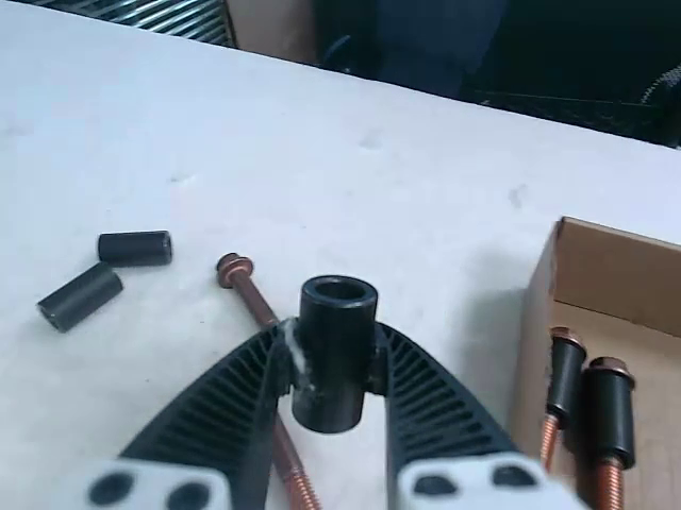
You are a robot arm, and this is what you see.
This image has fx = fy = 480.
The longest side of the black sleeve is approximately 4.2 cm.
To fit around the black sleeve, the fingers should spread 2.1 cm.
The image puts the black sleeve at a depth of 11.5 cm.
